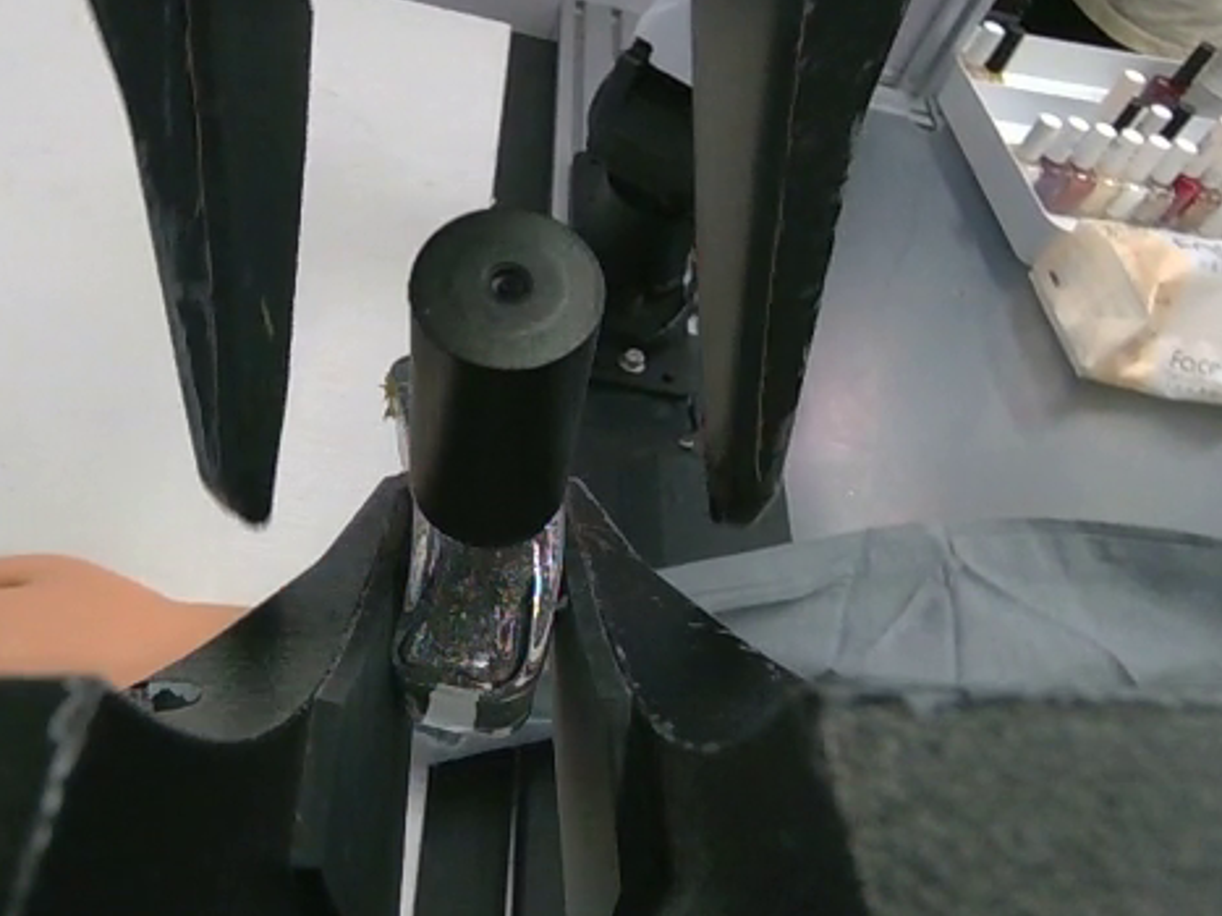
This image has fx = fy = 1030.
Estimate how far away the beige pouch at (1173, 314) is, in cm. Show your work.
Physical size: about 9.7 cm
Edge pixels: (1159, 393), (1187, 238)
Size in pixels = sqrt((1187 - 1159)^2 + (393 - 238)^2) = 158 px
Depth = focal length * physical size / size in pixels = 1030 * 9.7 / 158 = 63.2 cm
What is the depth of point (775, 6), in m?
0.092
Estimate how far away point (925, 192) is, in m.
0.743
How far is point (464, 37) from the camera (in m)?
0.746
